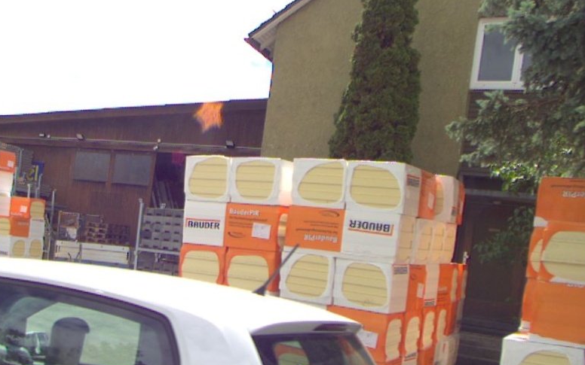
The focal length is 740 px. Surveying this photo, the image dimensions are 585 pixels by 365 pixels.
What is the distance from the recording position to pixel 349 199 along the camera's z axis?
309 inches

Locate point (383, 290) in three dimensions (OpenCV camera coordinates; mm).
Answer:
(885, 1053, 7662)

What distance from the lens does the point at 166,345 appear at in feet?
7.58

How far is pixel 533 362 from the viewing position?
20.7ft

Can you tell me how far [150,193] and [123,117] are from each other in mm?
2624

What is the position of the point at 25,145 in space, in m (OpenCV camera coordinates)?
(-9.27, -1.31, 25.08)

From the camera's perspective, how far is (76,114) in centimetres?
2426

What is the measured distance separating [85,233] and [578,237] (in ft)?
59.6

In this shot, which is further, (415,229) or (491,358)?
(491,358)

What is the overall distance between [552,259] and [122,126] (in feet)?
62.2

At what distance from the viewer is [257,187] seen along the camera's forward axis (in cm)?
825

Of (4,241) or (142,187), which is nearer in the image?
(4,241)

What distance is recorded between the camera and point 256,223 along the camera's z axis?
8237 millimetres

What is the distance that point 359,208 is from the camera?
782 cm

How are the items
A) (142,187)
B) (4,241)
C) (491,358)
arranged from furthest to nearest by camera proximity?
1. (142,187)
2. (4,241)
3. (491,358)

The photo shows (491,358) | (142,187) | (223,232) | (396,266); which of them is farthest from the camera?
(142,187)

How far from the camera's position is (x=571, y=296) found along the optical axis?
626 centimetres

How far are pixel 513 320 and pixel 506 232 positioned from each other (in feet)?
10.4

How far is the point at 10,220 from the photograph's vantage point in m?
17.0

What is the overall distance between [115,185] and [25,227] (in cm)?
631

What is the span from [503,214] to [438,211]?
641 centimetres

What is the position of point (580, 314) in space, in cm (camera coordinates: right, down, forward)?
(223, 102, 625)

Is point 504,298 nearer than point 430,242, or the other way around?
point 430,242
